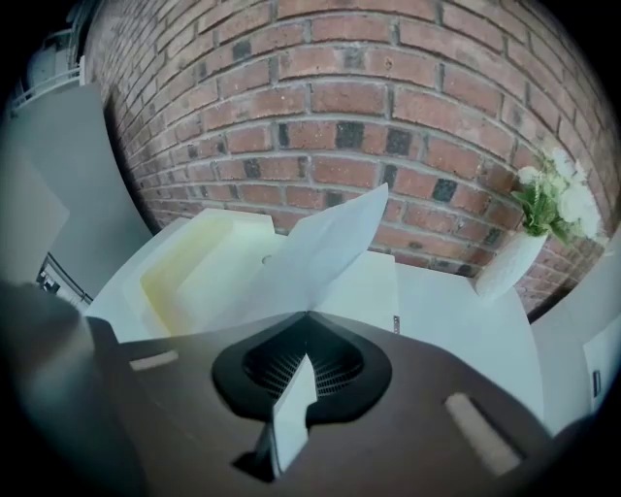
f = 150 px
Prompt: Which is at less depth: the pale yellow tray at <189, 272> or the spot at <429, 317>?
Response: the spot at <429, 317>

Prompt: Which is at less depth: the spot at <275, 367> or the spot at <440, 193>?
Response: the spot at <275, 367>

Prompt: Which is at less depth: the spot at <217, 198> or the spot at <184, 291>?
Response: the spot at <184, 291>

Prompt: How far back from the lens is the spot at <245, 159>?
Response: 27.2 cm

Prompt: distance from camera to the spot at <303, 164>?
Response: 25.1 cm

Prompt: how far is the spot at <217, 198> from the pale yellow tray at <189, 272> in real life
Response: 21.4 cm

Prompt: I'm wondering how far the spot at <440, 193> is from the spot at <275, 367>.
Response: 33.0 cm

